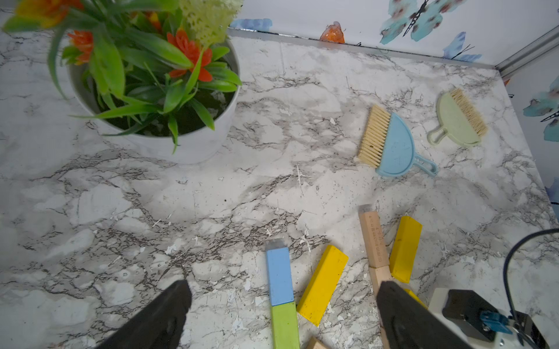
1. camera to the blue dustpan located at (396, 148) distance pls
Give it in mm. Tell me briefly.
About 354 mm.
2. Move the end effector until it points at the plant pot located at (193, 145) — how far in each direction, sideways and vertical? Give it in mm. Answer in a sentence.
The offset is 81 mm left and 31 mm up.
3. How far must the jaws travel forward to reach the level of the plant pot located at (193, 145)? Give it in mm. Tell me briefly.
Looks like 111 mm.
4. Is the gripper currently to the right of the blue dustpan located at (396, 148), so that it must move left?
no
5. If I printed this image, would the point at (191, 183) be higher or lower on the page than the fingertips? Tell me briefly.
The point at (191, 183) is higher in the image.
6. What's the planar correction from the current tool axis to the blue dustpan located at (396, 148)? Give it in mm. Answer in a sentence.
To center the blue dustpan located at (396, 148) on the tool axis, the gripper moves 207 mm right and 27 mm down.
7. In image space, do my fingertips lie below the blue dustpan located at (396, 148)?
Yes.
